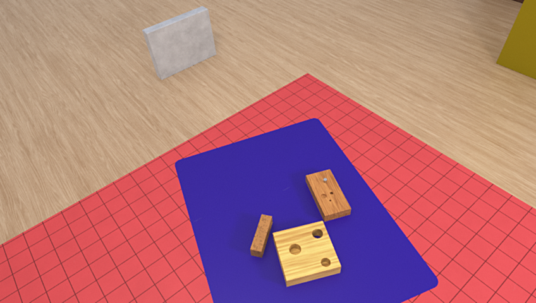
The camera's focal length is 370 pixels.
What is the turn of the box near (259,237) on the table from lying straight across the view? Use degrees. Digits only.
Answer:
75
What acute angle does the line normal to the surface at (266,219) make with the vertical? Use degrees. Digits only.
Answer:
1
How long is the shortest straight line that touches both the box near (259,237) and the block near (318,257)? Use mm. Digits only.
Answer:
12
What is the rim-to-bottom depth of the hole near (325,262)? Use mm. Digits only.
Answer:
17
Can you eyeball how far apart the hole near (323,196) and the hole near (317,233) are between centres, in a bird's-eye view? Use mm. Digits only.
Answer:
98
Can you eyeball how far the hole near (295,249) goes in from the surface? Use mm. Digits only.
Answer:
18
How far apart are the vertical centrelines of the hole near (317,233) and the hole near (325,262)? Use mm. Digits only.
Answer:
63
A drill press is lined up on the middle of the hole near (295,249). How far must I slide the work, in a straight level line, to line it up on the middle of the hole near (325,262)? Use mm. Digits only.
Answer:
63
